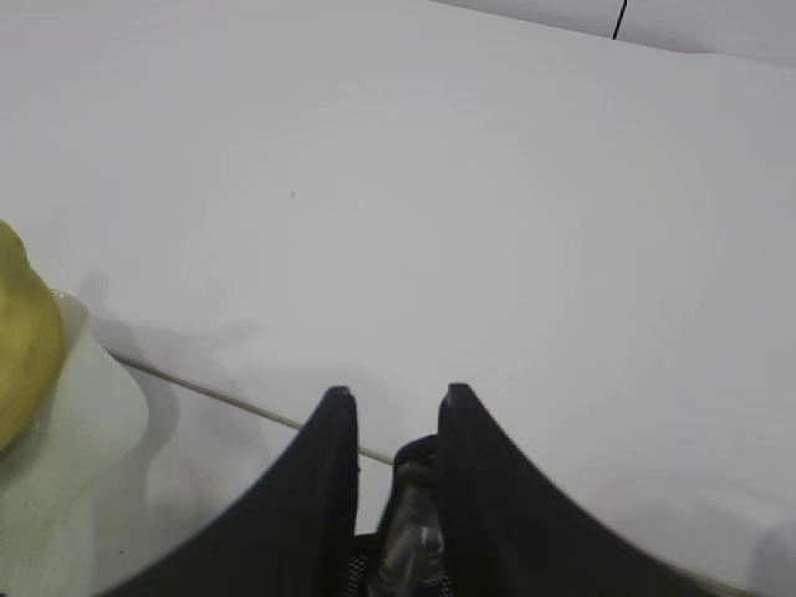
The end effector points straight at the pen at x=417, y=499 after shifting 0.5 cm to the right and 2.9 cm down.
